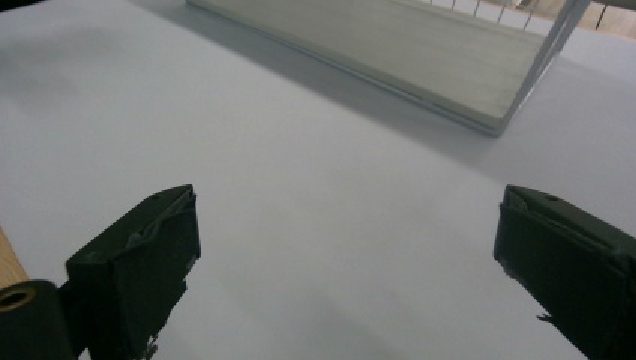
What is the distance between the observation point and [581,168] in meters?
0.22

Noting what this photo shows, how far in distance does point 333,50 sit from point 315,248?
19.3 cm

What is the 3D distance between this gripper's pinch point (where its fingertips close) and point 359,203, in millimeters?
94

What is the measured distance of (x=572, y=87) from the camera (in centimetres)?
27.4

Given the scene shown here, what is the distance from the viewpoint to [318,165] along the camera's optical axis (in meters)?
0.23

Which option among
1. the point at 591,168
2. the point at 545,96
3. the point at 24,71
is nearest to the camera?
the point at 591,168

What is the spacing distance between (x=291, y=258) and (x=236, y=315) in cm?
4.1

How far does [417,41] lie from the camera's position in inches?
11.99

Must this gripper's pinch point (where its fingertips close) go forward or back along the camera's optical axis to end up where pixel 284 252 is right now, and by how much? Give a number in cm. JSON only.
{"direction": "forward", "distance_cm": 7.2}

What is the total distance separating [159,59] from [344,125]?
209mm

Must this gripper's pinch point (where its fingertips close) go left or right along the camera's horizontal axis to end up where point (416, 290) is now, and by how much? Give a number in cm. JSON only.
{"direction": "right", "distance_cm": 4.2}

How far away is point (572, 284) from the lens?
2.64 inches

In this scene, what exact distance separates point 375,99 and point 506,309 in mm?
178

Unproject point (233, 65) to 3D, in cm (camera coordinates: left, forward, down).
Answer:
(8.1, 31.4, -11.2)

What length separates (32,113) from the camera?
0.27 m

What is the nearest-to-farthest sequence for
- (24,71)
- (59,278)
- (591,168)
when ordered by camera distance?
(59,278), (591,168), (24,71)

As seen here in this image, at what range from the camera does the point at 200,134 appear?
25.1 centimetres

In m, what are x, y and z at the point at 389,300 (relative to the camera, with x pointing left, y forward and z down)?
(-0.037, 0.165, 0.061)

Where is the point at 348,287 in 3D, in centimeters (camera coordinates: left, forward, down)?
(-1.7, 17.0, 5.5)

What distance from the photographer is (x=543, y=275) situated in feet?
0.24

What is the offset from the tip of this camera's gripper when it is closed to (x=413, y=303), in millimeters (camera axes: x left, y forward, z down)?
(-40, 51, 54)

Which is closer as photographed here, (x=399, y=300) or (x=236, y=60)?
(x=399, y=300)

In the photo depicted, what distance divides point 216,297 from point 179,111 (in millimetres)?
168

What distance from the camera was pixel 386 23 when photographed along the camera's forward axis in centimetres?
33.0

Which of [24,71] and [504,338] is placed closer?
[504,338]

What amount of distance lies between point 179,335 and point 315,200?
0.10m

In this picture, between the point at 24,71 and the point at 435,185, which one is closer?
the point at 435,185
